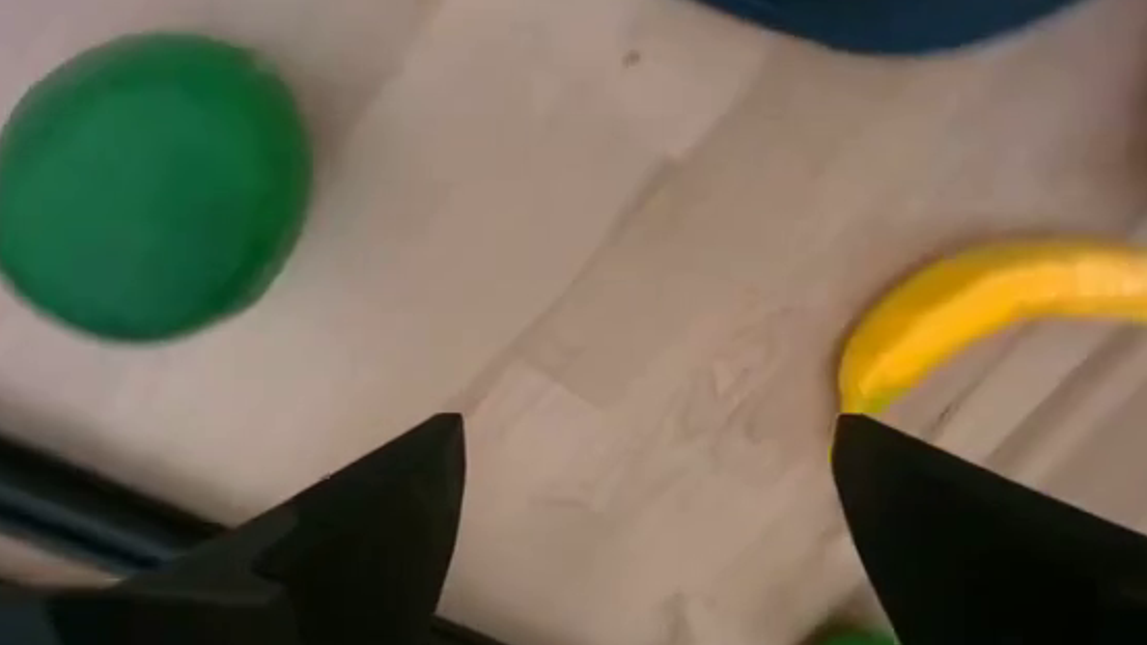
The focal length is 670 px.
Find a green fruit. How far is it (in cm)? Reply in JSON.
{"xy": [150, 156], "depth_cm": 14.9}
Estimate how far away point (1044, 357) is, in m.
0.320
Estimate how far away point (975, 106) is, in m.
0.259
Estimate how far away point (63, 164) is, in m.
0.144
